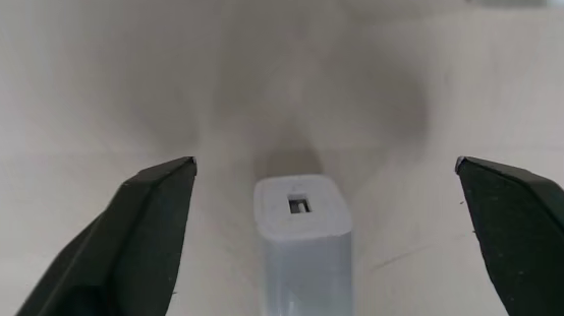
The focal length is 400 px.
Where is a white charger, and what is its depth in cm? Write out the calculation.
Position in the image: (302, 217)
Edges: (265, 281), (351, 275)
Size in pixels = √((351 - 265)² + (281 - 275)²) = 86 px
Actual size ≈ 2.0 cm
Depth = focal length × actual size / size in pixels = 400 × 2.0 / 86 = 9.3 cm
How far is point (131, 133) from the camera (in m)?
0.105
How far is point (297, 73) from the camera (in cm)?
10.6
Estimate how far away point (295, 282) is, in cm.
9.0
